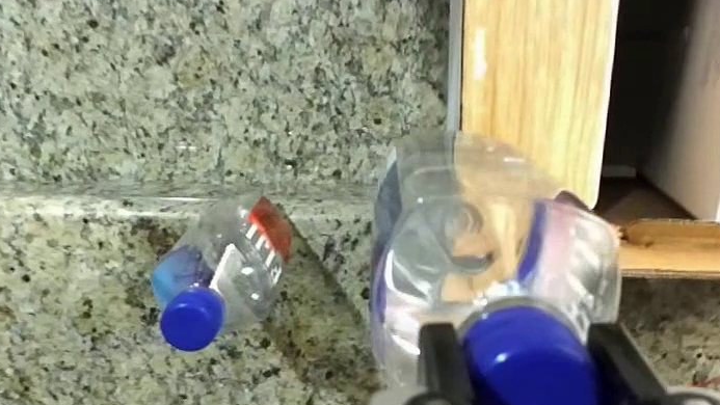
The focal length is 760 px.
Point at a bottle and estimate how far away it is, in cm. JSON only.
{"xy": [217, 271], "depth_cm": 43.3}
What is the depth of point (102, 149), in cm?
66.0
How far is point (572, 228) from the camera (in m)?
0.189
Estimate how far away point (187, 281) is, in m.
0.427
